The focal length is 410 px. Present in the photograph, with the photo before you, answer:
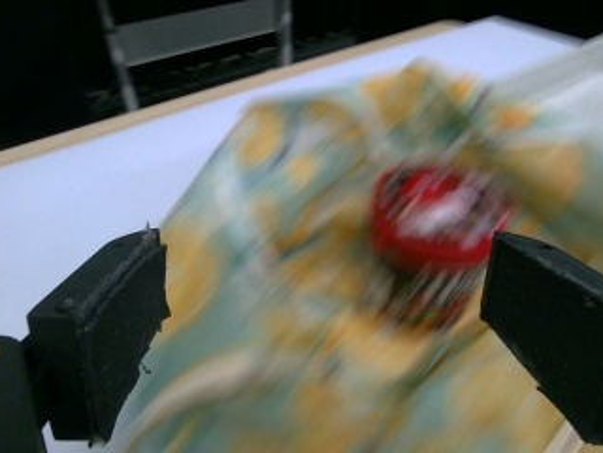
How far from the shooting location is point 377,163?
0.258m

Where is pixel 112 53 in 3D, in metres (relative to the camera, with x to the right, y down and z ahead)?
(-0.713, -0.649, 1.510)

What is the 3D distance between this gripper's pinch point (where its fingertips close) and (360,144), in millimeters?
139

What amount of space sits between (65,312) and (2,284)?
0.237 m

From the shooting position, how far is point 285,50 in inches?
72.24

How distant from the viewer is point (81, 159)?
0.339 m

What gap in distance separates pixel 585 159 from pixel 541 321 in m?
0.191

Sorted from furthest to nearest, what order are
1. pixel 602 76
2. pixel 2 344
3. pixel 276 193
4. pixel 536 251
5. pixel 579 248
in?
pixel 602 76 > pixel 579 248 > pixel 276 193 > pixel 536 251 > pixel 2 344

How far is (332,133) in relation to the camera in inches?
9.18

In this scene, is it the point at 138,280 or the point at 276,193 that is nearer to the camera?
the point at 138,280

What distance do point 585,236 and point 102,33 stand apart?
166.9cm

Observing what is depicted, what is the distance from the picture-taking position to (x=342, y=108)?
9.48 inches

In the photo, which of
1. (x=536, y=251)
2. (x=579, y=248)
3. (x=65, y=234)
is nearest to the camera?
(x=536, y=251)

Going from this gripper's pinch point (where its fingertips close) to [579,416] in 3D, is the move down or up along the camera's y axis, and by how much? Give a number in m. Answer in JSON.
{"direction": "down", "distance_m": 0.025}

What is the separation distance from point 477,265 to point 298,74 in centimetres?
34.6

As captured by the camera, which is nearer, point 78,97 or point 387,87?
point 387,87

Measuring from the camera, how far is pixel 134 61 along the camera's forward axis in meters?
1.670

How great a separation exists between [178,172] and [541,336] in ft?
0.965

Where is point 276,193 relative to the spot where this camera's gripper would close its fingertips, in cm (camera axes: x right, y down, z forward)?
(-1.9, -2.4, 9.6)

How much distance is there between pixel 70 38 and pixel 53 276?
1.297 metres

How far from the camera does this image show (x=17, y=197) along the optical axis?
0.303 meters

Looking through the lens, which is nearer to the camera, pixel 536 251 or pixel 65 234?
pixel 536 251

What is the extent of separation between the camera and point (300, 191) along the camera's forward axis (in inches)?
8.63

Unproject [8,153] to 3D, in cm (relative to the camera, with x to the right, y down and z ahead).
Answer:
(-25.5, -6.3, 34.5)

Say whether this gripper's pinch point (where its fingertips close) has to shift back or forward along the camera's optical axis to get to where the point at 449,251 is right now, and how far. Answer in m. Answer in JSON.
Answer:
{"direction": "forward", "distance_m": 0.085}

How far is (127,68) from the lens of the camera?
158.6 centimetres

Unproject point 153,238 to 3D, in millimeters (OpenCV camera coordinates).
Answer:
(-32, 3, 88)
